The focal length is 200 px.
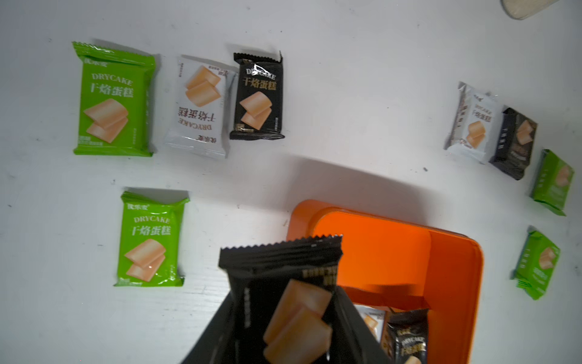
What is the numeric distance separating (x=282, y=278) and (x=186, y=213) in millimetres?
143

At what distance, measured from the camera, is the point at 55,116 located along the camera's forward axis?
0.554ft

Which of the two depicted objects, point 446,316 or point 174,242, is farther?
point 446,316

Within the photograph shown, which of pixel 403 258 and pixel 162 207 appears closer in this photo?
pixel 162 207

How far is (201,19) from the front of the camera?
19.5cm

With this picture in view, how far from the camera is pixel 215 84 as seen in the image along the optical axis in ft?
0.600

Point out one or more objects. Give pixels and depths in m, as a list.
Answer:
- black cookie packet (277, 261): 0.087 m

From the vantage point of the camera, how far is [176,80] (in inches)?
7.49

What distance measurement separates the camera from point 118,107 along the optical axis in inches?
6.56

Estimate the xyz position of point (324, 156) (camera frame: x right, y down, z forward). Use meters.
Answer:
(0.039, -0.022, 0.224)

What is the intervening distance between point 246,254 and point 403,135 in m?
0.236

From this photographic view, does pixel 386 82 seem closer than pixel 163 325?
No

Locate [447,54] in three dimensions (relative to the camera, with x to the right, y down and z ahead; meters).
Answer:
(0.205, -0.149, 0.262)

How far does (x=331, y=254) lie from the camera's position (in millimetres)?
89

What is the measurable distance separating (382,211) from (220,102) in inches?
8.14

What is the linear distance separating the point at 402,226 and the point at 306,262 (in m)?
0.205

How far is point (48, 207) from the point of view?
168mm

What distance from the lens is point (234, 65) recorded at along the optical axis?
202 millimetres
